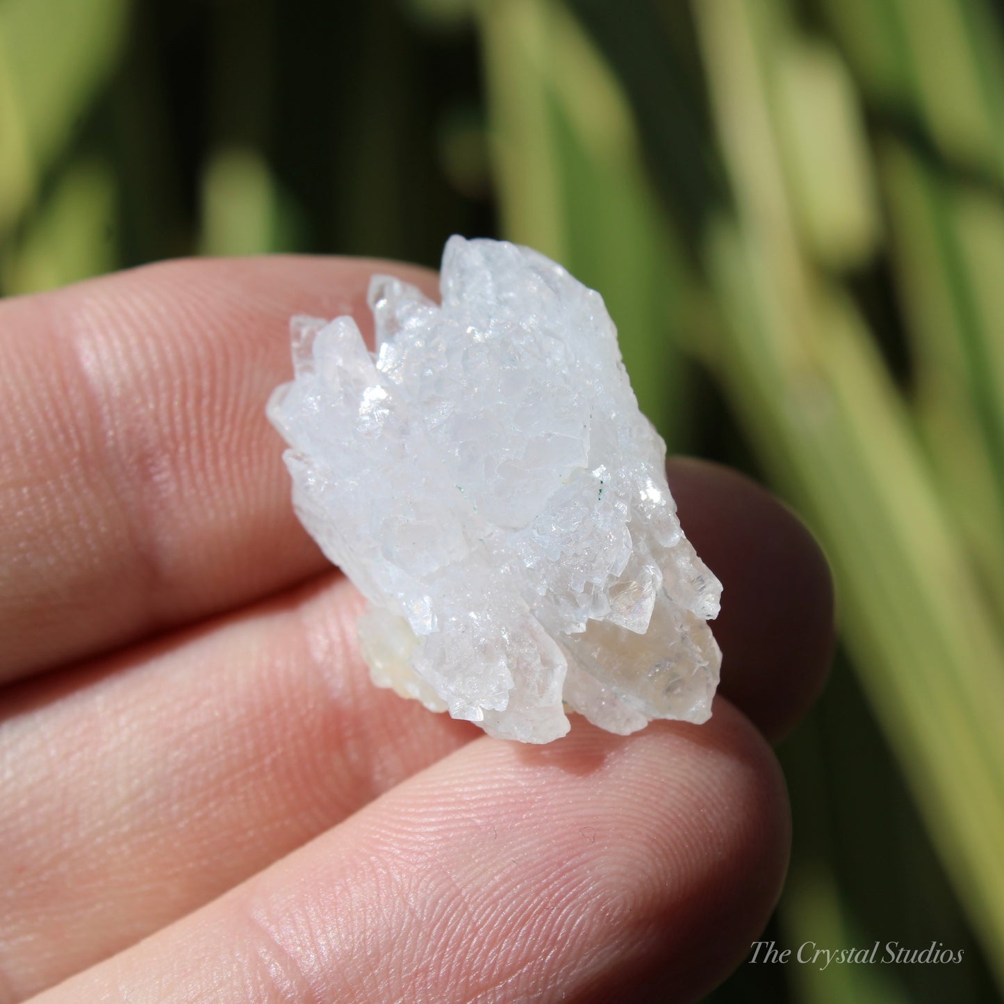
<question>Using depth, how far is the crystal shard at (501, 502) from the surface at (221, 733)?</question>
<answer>~0.024 meters</answer>
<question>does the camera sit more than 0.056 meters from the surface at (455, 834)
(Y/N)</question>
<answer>Y</answer>
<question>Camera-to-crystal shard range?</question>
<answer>~0.087 meters</answer>
